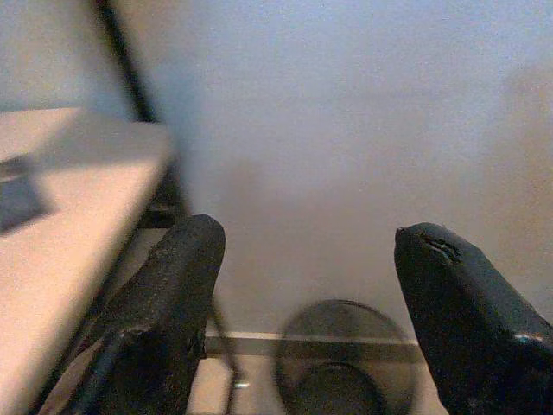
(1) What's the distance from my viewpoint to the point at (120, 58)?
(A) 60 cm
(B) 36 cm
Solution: (B)
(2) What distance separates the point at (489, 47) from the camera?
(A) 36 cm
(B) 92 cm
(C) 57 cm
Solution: (A)
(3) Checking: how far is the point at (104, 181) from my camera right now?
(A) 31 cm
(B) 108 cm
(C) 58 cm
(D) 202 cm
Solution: (A)
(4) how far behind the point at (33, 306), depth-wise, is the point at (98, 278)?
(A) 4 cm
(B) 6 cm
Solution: (A)
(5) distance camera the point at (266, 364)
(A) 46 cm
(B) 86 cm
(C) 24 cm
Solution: (B)
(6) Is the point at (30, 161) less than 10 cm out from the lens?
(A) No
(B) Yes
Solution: (A)
